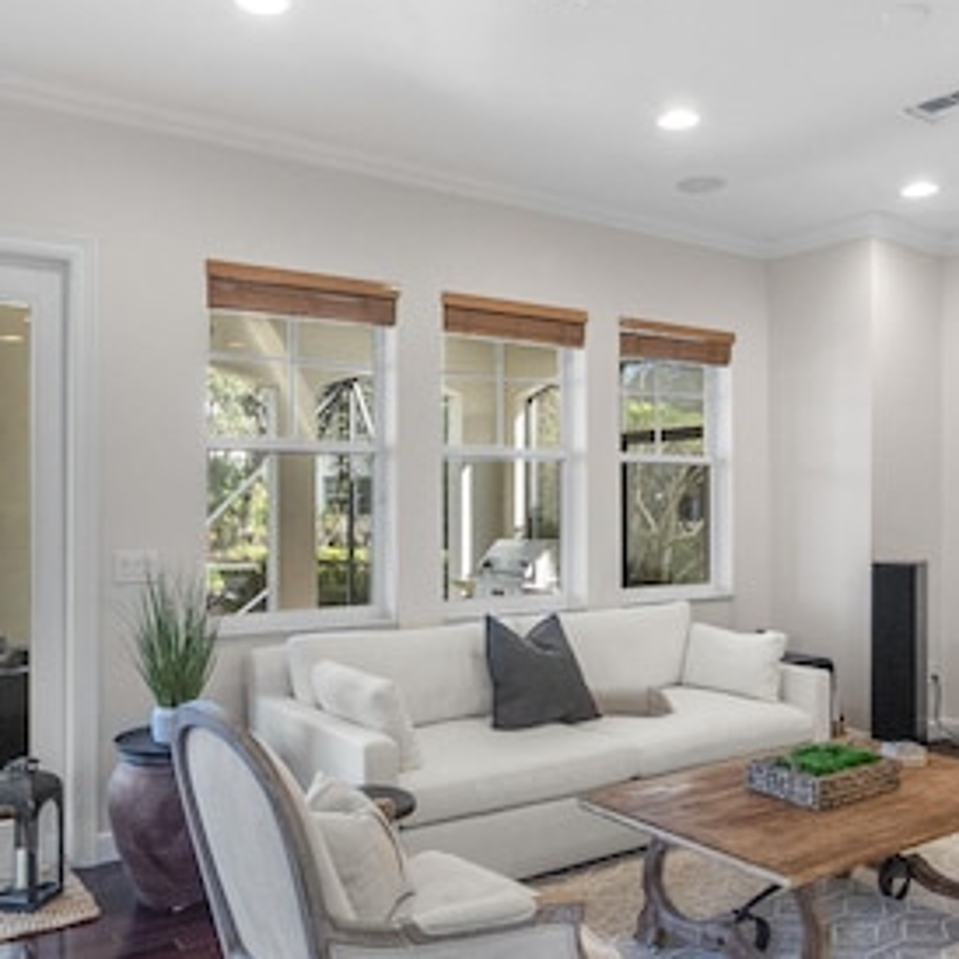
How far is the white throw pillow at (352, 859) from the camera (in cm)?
204.7
